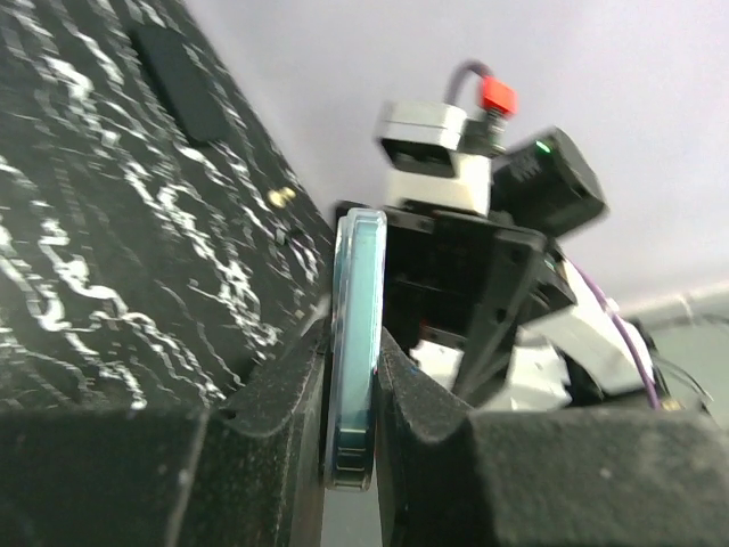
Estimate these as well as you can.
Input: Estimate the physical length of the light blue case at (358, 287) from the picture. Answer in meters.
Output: 0.070 m
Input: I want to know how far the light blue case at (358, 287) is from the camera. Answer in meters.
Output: 0.113 m
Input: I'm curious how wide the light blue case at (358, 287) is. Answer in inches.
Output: 0.5 in
